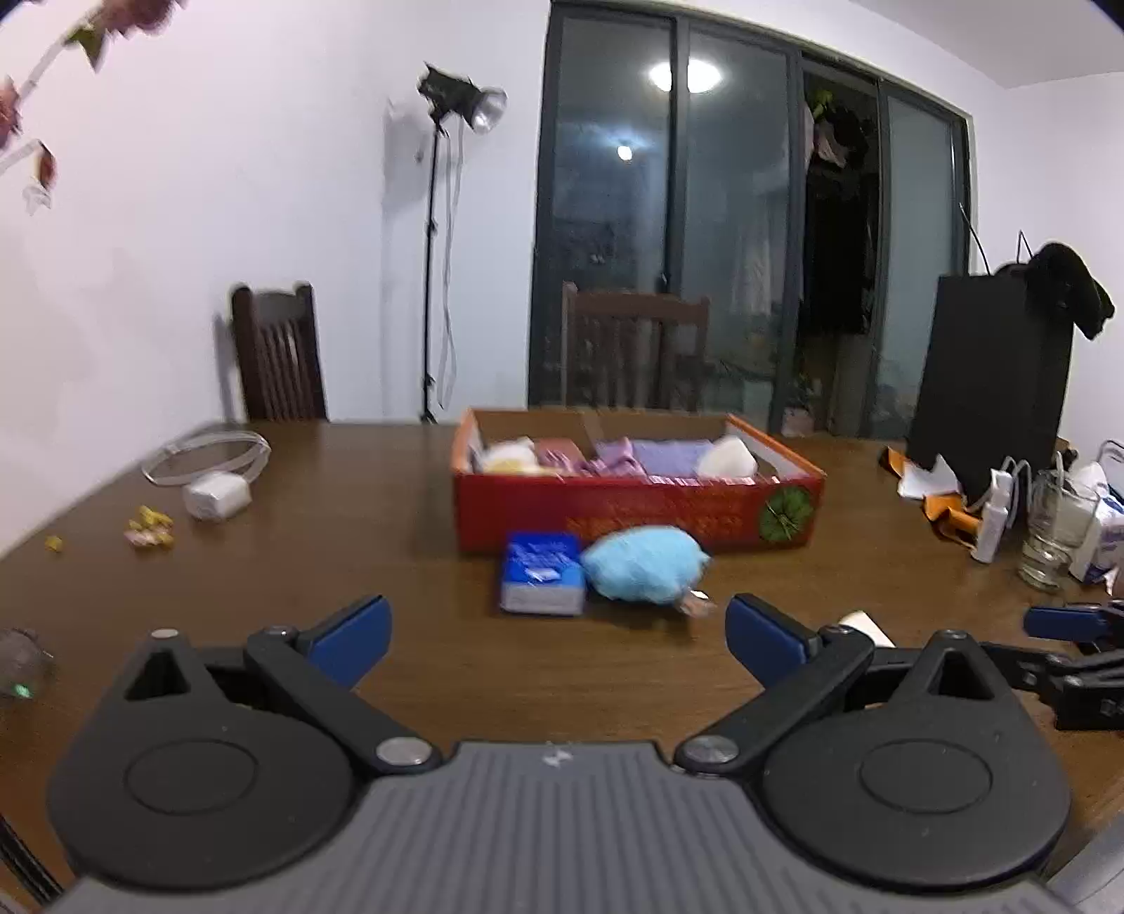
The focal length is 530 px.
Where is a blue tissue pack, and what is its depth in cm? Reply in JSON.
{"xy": [543, 570], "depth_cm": 35.5}
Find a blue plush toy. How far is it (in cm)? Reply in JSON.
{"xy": [643, 563], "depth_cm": 34.9}
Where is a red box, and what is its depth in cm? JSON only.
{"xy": [633, 510], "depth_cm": 41.9}
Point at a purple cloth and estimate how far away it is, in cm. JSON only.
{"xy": [664, 450], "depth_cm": 59.9}
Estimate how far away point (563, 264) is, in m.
2.11
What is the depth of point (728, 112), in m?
1.91
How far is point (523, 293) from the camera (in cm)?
200.4
